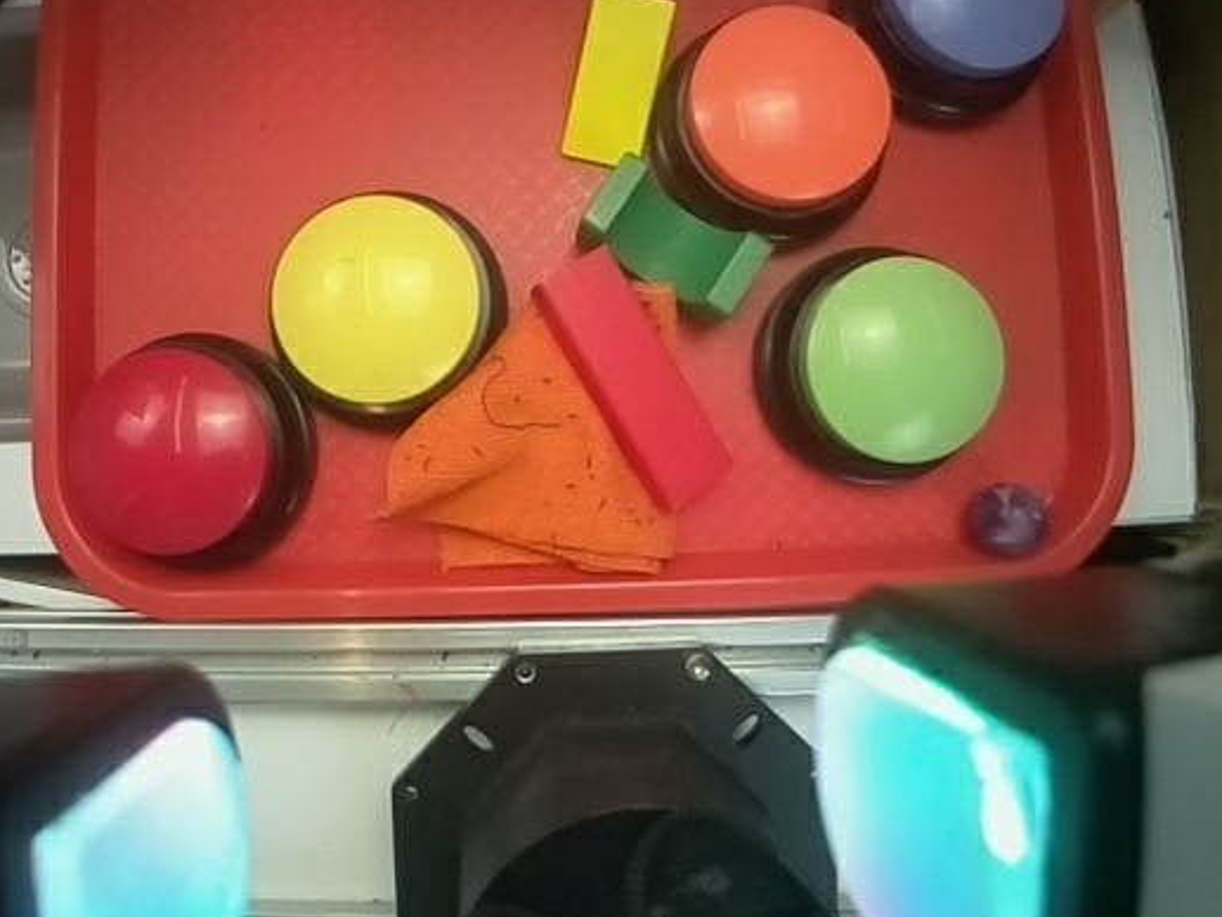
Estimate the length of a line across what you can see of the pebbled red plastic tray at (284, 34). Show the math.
True size ~ 40.6 cm
Edges: (39, 238), (1116, 238)
Size in pixels = 1116 - 39 = 1077 px
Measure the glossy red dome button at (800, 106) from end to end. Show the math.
True size ~ 7.2 cm
Edges: (686, 106), (889, 106)
Size in pixels = 889 - 686 = 203 px
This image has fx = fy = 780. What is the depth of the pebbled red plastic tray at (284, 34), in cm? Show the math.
Depth = focal length * true size / size in pixels = 780 * 40.6 / 1077 = 29.4 cm
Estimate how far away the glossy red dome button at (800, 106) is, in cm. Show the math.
Depth = focal length * true size / size in pixels = 780 * 7.2 / 203 = 27.7 cm
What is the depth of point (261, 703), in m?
0.28
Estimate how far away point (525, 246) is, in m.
0.29
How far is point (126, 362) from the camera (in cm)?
26.3
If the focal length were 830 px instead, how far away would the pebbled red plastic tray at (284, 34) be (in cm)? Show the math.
Depth = focal length * true size / size in pixels = 830 * 40.6 / 1077 = 31.3 cm
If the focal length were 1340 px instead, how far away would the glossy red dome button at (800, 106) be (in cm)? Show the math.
Depth = focal length * true size / size in pixels = 1340 * 7.2 / 203 = 47.5 cm
